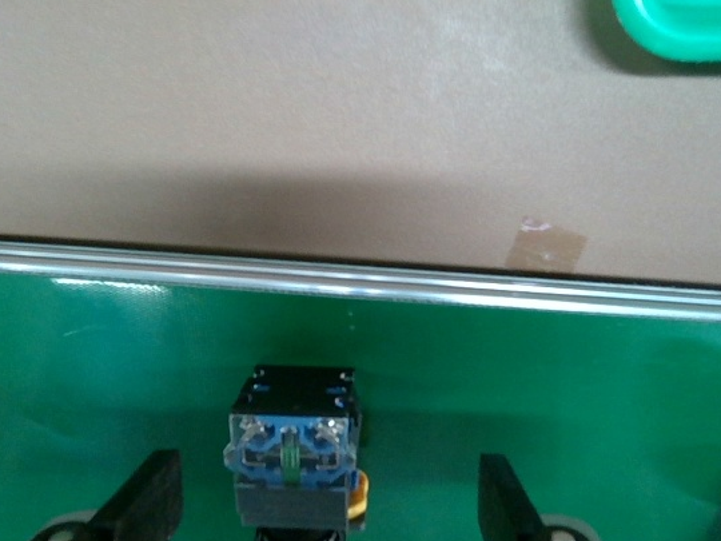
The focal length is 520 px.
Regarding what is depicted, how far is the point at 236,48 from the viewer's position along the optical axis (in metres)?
0.20

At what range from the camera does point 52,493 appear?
21.1 cm

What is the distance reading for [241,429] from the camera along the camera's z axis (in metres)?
0.15

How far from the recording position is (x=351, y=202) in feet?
0.72

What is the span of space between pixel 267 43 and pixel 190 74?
0.03m

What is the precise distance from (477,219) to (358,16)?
93mm

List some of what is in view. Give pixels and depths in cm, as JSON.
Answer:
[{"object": "yellow-capped button", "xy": [293, 470], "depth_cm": 15.2}]

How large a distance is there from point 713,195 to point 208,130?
211mm

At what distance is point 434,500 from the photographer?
0.19 metres

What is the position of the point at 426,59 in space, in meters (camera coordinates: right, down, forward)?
(0.026, -0.083, 0.203)

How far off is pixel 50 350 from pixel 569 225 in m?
0.21

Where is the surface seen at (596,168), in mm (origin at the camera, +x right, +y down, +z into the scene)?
(97, -42, 211)

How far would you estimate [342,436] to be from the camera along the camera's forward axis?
152 mm

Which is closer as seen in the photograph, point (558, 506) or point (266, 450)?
point (266, 450)

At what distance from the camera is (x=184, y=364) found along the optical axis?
0.630 ft

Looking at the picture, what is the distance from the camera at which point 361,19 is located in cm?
20.0

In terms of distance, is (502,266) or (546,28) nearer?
(546,28)

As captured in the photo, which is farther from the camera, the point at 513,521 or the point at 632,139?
the point at 632,139
